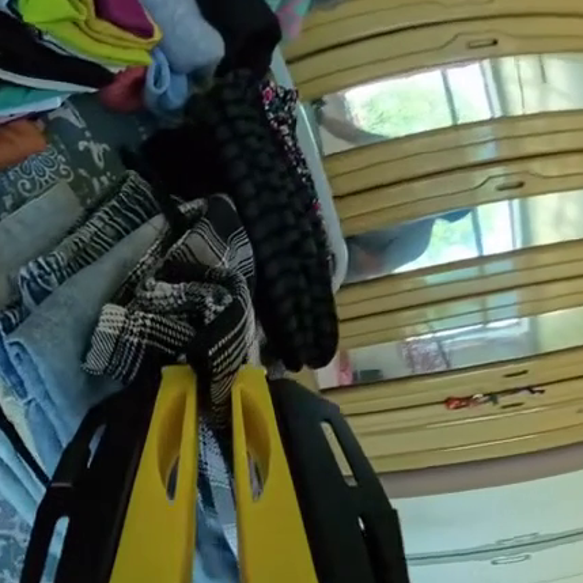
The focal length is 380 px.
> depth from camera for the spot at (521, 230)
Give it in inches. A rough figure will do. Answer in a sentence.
The range from the camera to the spot at (521, 230) is 42 inches.
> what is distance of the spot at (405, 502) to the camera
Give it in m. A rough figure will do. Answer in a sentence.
The camera is separated from the spot at (405, 502) by 1.53 metres.
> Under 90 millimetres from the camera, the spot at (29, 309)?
No
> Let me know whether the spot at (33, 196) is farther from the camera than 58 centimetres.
No
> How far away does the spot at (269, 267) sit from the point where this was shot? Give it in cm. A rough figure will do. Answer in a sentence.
Along the camera's viewing axis, the spot at (269, 267) is 55 centimetres out.
